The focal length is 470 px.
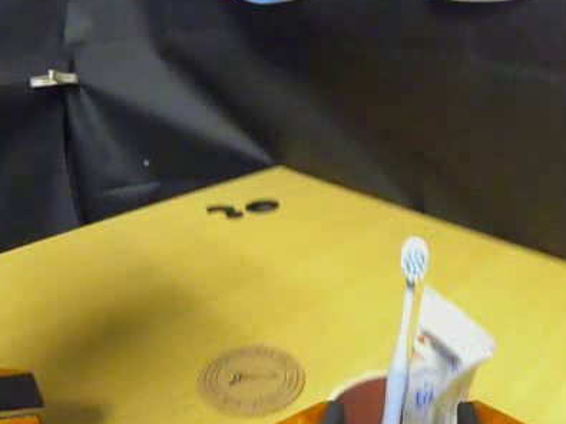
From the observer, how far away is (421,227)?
1.978 ft

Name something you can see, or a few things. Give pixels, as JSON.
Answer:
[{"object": "toothbrush", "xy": [404, 345]}]

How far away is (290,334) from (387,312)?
0.10 metres

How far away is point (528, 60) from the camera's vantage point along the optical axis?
13.92 inches

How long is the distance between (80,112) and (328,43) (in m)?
0.67

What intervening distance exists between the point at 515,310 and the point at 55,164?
3.368 feet

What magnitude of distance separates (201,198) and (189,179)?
14.2 centimetres

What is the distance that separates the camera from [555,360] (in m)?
0.31

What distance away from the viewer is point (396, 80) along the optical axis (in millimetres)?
497

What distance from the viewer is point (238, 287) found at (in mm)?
507

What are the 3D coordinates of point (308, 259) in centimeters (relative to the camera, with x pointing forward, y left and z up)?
(55.5, -3.0, -6.6)

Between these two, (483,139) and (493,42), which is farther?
(483,139)

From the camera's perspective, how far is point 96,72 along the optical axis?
0.90 m

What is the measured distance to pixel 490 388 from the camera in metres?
0.30

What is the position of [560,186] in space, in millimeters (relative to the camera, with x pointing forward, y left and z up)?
(394, -272, 28)

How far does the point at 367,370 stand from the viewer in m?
0.35

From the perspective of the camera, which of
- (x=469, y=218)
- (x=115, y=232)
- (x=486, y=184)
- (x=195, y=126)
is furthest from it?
(x=195, y=126)

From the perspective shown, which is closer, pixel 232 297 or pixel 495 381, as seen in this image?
pixel 495 381
